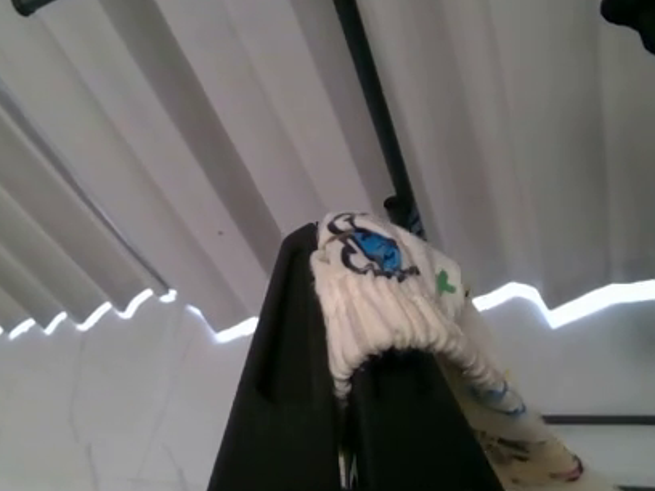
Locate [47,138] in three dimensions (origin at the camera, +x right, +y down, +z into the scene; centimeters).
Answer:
(-69.9, -26.7, 123.9)

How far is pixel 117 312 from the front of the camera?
1.788 metres

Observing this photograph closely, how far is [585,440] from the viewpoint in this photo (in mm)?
1093

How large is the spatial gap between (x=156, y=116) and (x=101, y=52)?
166mm

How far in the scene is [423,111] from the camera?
3.564ft

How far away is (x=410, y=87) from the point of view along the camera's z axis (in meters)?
1.050

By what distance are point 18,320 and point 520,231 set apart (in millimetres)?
1816

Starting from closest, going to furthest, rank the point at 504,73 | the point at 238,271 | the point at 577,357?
1. the point at 504,73
2. the point at 577,357
3. the point at 238,271

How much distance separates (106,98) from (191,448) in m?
0.902

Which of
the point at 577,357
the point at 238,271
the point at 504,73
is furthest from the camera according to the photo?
the point at 238,271

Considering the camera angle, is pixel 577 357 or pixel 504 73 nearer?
pixel 504 73

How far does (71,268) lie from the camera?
1692mm

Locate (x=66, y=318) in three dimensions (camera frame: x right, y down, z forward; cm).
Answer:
(-97.6, 27.3, 185.5)

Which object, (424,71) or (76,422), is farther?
(76,422)

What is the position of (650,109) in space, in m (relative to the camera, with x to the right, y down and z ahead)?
(0.581, -0.245, 1.006)

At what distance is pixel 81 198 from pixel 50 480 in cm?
82.6

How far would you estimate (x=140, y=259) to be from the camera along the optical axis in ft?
5.339

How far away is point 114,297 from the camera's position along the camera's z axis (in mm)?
1796

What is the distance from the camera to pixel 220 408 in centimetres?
139.4

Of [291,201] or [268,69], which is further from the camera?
[291,201]

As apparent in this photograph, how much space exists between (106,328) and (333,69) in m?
1.248

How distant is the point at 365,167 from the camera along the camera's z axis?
1182 mm

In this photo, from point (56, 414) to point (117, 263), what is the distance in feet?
1.704
